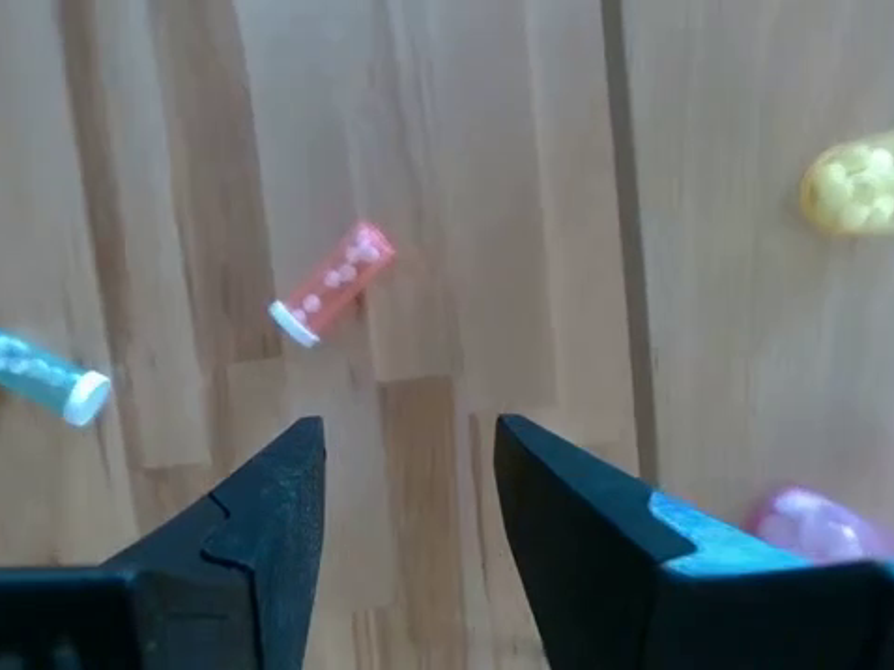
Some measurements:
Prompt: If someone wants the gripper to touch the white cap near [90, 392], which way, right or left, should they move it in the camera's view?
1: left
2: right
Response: 1

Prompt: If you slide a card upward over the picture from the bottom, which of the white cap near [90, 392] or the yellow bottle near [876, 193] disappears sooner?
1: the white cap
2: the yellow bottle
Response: 1

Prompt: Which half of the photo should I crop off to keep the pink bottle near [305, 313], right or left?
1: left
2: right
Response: 2

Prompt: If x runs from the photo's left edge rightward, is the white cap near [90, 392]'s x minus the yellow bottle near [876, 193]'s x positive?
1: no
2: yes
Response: 1

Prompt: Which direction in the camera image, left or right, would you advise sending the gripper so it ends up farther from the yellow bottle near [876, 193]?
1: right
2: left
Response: 2

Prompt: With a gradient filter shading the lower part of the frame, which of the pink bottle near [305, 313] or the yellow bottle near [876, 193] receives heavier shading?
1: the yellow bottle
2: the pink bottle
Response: 2

